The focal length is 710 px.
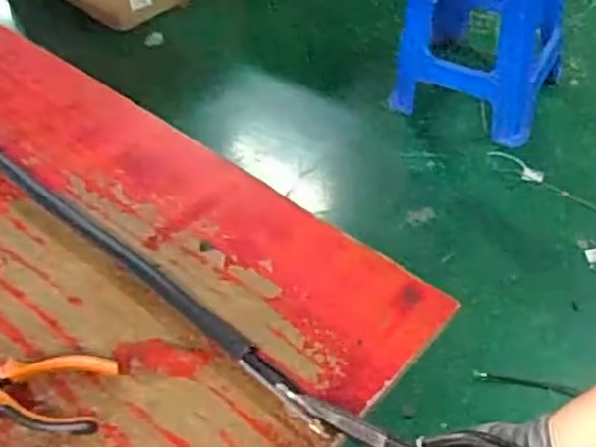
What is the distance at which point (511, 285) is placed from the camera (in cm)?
154.5

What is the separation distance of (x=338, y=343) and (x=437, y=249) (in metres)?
1.059

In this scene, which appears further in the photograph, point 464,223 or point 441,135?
point 441,135

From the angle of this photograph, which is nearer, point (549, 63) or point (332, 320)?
point (332, 320)

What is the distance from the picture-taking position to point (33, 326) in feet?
2.195

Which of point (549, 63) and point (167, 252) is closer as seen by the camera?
point (167, 252)

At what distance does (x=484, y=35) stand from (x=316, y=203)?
829 mm

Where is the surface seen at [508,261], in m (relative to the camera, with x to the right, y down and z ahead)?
(0.492, 0.089, 1.603)

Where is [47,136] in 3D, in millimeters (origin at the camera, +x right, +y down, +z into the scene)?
(-260, -93, 839)

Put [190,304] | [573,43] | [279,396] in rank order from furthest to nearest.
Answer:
[573,43], [190,304], [279,396]

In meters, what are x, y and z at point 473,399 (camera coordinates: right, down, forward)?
(0.358, 0.360, 1.401)

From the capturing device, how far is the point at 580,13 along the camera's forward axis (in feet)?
7.363

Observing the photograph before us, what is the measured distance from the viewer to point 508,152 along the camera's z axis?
71.84 inches

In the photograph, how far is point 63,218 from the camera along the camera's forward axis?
754 millimetres

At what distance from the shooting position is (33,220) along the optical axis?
2.480 ft

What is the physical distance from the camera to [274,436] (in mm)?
572

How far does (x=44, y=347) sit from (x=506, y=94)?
4.930 ft

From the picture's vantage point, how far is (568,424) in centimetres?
42.0

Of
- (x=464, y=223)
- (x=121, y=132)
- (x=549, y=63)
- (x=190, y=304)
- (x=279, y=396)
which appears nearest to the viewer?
(x=279, y=396)

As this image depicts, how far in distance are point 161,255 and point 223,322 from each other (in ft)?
0.339

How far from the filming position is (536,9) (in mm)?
1822

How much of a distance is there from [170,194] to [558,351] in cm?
96.8

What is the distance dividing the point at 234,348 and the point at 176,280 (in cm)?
9.8
